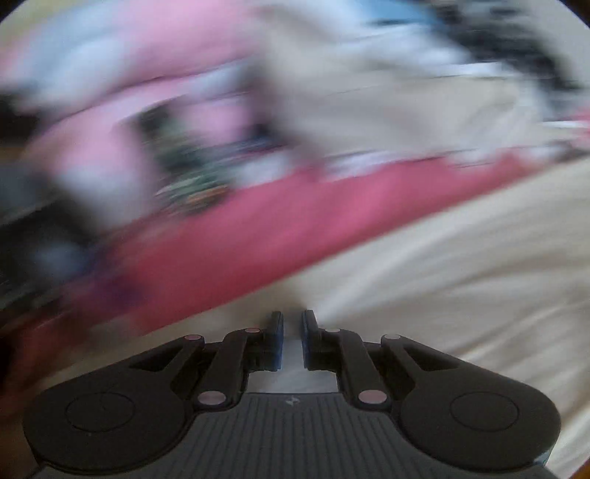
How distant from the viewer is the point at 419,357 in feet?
0.248

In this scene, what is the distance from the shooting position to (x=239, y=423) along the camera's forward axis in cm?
4.9

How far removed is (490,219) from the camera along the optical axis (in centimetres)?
16.8

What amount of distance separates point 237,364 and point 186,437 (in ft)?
0.102

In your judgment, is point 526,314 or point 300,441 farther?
point 526,314

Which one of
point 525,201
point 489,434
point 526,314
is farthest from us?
point 525,201

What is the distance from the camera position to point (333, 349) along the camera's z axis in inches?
3.66

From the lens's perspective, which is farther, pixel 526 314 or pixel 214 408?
pixel 526 314

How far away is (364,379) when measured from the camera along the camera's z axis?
65 mm

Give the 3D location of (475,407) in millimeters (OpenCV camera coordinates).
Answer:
(42, 36, 46)

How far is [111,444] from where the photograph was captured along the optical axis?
3.6 cm

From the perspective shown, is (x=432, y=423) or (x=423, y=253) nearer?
(x=432, y=423)

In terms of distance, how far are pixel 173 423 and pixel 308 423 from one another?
0.029 metres

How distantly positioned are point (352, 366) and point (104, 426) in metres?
0.067

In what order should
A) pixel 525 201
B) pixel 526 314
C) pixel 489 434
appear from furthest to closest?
pixel 525 201, pixel 526 314, pixel 489 434

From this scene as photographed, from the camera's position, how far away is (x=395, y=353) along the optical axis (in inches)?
3.02

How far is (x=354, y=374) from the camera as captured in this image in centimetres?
6.8

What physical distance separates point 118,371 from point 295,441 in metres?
0.052

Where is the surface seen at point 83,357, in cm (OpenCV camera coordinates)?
(-17.6, 8.9, 16.8)

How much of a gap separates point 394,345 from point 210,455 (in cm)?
6.6

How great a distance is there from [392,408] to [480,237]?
6.30 inches

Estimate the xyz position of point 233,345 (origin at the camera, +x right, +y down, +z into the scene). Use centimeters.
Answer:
(-1.9, 3.1, 8.5)

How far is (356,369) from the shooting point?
0.232 feet
